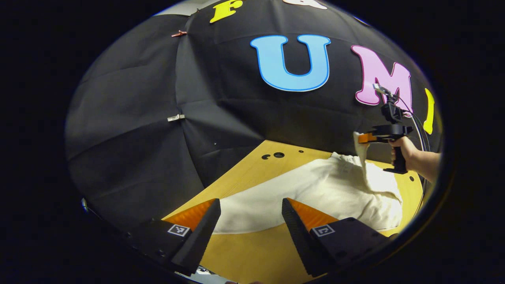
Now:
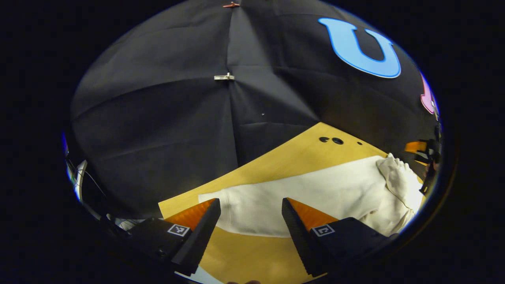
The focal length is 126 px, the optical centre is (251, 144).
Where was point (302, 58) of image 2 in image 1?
[237, 89]
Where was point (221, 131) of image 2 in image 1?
[184, 163]
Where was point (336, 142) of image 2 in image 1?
[277, 156]
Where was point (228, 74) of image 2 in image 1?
[178, 114]
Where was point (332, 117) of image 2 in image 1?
[273, 134]
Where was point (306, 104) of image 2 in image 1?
[249, 127]
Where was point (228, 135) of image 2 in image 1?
[190, 165]
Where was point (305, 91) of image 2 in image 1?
[246, 117]
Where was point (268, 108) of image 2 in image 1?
[218, 137]
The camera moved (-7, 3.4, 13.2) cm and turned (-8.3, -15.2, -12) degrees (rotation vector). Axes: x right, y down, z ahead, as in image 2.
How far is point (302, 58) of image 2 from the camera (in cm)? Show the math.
Same point in image 1: (237, 89)
Lens distortion: too large to triangulate
Estimated depth ≈ 40.8 cm
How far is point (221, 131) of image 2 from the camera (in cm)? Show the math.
Same point in image 1: (184, 163)
Lens distortion: too large to triangulate
Estimated depth ≈ 66.8 cm
